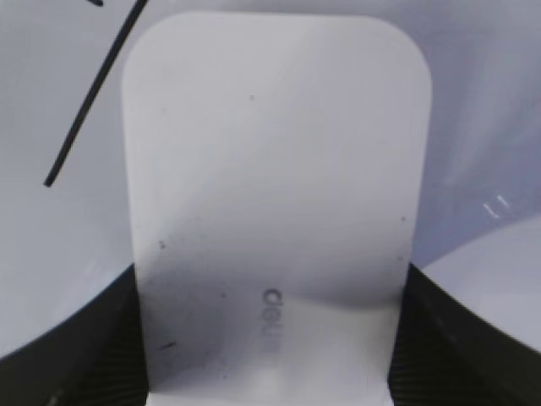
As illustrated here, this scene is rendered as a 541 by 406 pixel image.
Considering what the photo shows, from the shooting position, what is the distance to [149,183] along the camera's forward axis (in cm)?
8.8

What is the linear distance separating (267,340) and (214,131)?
0.051 meters

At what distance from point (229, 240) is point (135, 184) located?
0.023 meters

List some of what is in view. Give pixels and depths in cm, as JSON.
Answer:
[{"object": "eraser", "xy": [270, 169], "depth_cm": 8.7}]

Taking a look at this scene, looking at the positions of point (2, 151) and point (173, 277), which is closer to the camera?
point (173, 277)

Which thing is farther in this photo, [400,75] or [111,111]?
[111,111]

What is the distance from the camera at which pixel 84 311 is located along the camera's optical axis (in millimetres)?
85

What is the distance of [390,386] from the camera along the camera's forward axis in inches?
4.05

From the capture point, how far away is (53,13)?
0.356 feet

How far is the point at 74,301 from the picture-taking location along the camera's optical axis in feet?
0.478

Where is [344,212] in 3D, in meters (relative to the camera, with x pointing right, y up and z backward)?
(0.016, -0.005, -0.090)

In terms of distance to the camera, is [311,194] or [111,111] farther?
[111,111]

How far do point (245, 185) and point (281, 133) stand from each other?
0.013 m

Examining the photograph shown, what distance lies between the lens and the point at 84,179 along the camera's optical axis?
127 millimetres

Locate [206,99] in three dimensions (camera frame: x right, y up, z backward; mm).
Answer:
(-13, 18, -84)

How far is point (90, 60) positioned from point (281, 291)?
0.261 ft

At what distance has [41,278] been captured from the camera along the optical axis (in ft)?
0.467

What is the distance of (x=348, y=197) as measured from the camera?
3.52 inches
